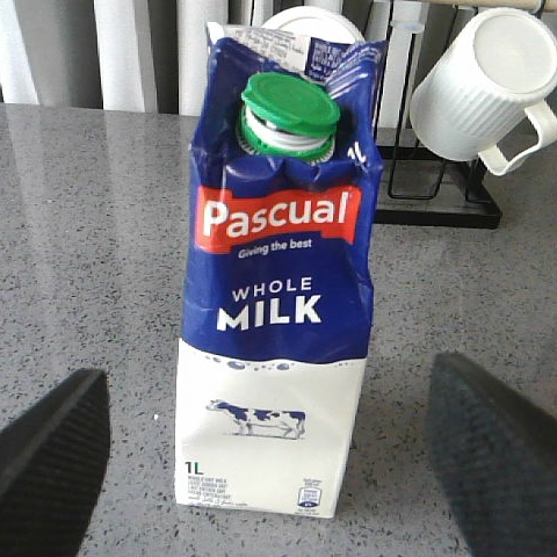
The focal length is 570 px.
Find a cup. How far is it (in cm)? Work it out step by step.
Location: (493, 78)
Edges: (444, 53), (554, 139)
Apparent span = sqrt((554 - 444)**2 + (139 - 53)**2) = 140 px
True span ~ 9.9 cm
Distance = focal length * true span / apparent span = 570 * 9.9 / 140 = 40.3 cm
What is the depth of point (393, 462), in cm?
29.4
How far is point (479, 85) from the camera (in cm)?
39.4
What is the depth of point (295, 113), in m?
0.167
